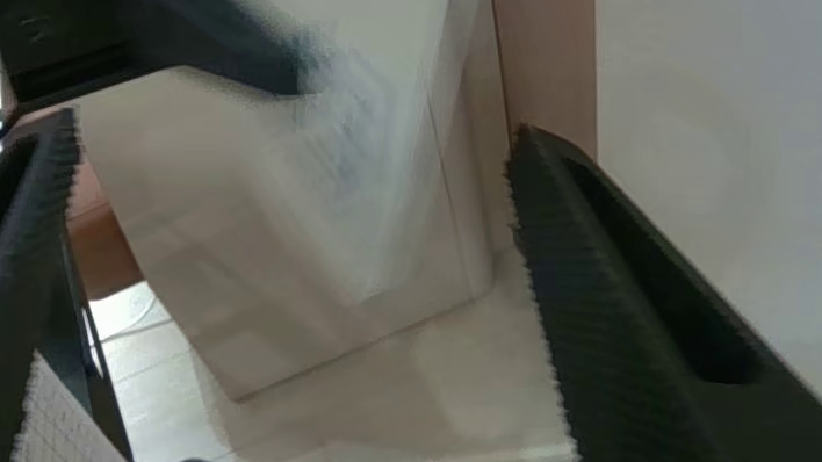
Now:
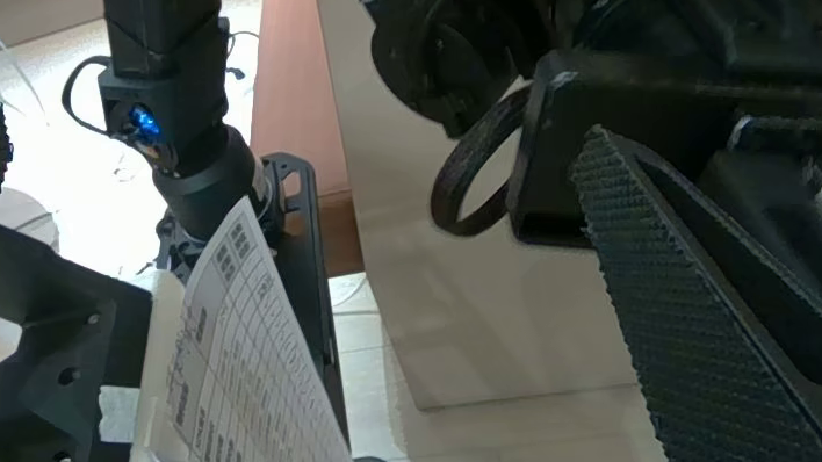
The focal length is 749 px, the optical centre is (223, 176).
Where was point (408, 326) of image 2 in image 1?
[201, 323]
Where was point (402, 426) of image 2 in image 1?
[222, 422]
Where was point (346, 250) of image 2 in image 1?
[117, 263]
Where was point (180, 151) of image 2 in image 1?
out of view
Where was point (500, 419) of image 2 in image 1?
[309, 389]
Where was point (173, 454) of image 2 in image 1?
out of view
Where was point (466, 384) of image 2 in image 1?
[270, 365]
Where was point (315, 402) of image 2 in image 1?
[64, 415]
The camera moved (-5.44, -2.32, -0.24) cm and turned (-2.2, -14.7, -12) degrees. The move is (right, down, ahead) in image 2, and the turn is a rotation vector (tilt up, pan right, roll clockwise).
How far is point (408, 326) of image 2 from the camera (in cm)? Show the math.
Same point in image 1: (201, 323)
Lens distortion: small
Without the rotation = (201, 323) rotated by (2.2, 14.7, 12) degrees = (366, 309)
Shift in x = 366 - 408 = -42 px
Pixels from centre = 366 - 223 = 143 px
Depth = (focal length * move right - pixels from centre * move ahead) / shift = (749 * (-5.44) - 143 * (-0.24)) / (-42) = (-4074.56 - (-34.32)) / (-42) = -4040.24 / (-42) = 96.2 cm
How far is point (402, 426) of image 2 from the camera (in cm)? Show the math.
Same point in image 1: (222, 422)
Lens distortion: small
Without the rotation = (222, 422) rotated by (2.2, 14.7, 12) degrees = (366, 411)
Shift in x = 366 - 402 = -36 px
Pixels from centre = 366 - 223 = 143 px
Depth = (focal length * move right - pixels from centre * move ahead) / shift = (749 * (-5.44) - 143 * (-0.24)) / (-36) = (-4074.56 - (-34.32)) / (-36) = -4040.24 / (-36) = 112.2 cm
